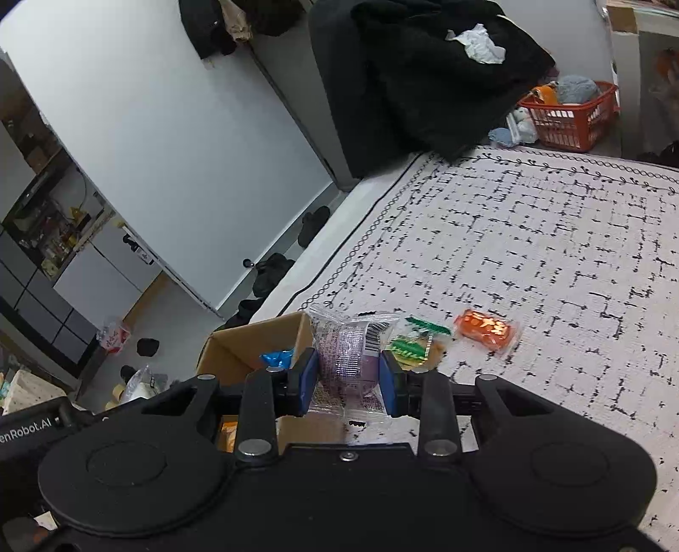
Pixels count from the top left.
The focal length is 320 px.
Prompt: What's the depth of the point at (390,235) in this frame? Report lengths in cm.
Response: 44.5 cm

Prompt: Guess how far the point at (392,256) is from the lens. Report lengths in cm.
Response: 42.2 cm

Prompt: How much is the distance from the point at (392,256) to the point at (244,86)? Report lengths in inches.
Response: 50.7 in

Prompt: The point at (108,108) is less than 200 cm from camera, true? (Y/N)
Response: Y

